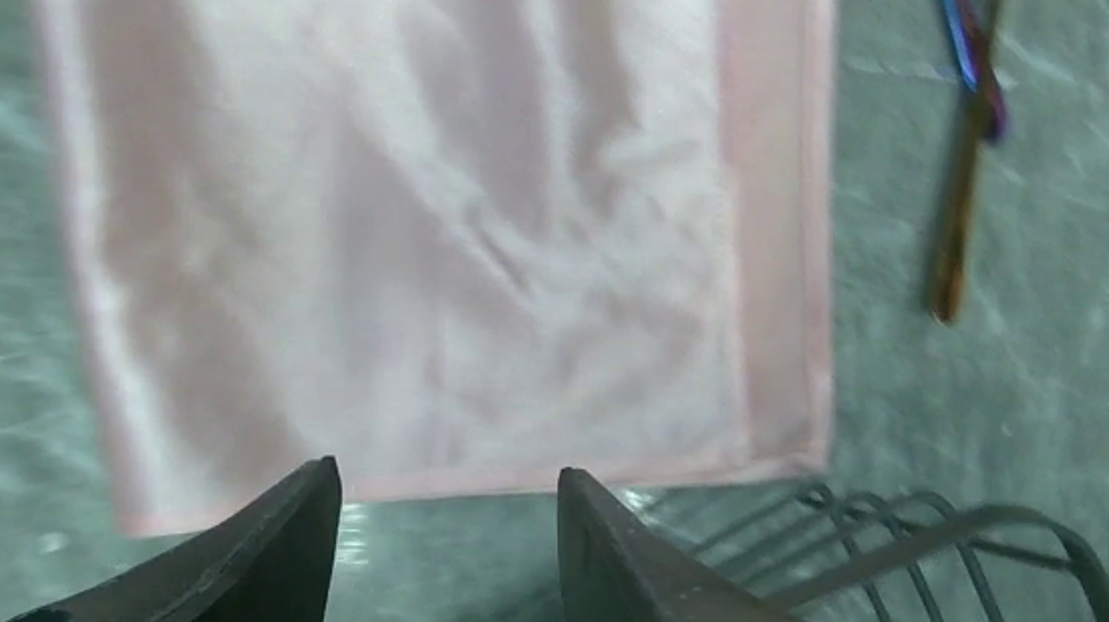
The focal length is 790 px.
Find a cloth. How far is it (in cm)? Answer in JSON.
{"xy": [443, 196], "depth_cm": 26.3}
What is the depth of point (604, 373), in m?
0.279
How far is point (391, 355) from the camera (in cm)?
27.2
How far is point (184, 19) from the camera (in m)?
0.247
